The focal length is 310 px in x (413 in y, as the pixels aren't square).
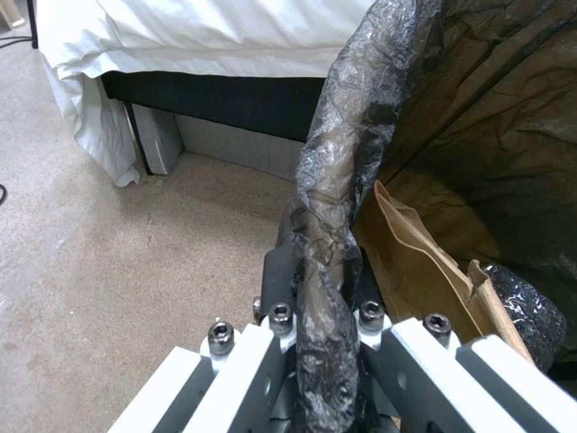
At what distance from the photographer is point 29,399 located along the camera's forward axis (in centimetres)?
54.1

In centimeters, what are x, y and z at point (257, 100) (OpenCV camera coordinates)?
(-5.8, -16.5, 58.8)

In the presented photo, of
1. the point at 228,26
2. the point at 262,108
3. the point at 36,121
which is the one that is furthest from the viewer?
the point at 36,121

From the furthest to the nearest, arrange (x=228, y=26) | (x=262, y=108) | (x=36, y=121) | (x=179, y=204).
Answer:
1. (x=36, y=121)
2. (x=179, y=204)
3. (x=262, y=108)
4. (x=228, y=26)

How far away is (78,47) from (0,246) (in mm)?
468

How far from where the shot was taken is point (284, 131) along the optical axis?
1.993 ft

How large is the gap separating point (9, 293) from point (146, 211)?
303 millimetres

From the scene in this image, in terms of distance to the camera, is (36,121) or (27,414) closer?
(27,414)

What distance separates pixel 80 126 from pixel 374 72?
714 millimetres

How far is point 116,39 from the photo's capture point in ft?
1.821

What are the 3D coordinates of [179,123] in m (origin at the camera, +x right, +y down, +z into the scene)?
(-0.302, -0.195, 0.867)

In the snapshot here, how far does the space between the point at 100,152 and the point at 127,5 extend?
0.989 ft

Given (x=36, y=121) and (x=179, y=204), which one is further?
(x=36, y=121)

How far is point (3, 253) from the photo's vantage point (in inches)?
28.31

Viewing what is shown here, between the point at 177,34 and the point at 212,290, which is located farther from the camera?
the point at 212,290

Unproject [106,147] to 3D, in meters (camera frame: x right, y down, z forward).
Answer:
(-0.429, -0.122, 0.730)

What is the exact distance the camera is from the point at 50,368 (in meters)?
0.570

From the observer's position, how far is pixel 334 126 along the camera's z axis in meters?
0.114

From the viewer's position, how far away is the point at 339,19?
16.59 inches

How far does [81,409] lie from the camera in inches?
20.89

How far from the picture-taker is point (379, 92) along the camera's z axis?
12.4 cm

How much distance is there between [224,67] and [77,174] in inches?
23.80

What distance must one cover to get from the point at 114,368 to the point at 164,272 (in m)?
0.174
